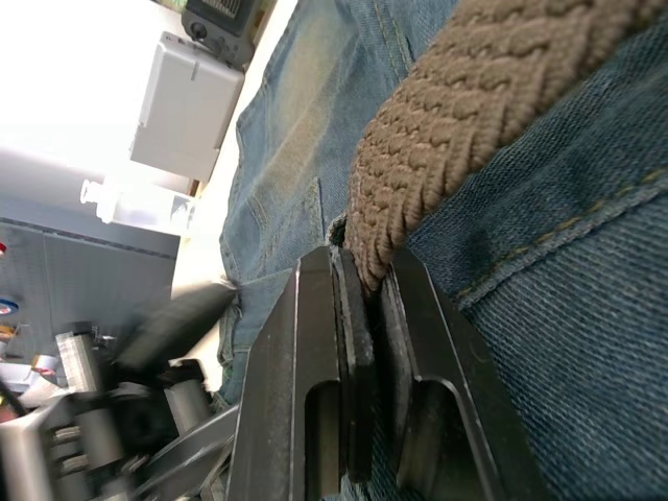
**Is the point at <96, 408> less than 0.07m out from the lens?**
no

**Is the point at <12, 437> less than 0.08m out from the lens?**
no

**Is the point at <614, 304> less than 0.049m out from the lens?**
no

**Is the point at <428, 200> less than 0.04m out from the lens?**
no

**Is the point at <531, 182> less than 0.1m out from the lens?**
yes

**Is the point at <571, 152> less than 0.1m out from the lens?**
yes

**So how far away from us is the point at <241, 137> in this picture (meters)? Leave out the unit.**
0.45

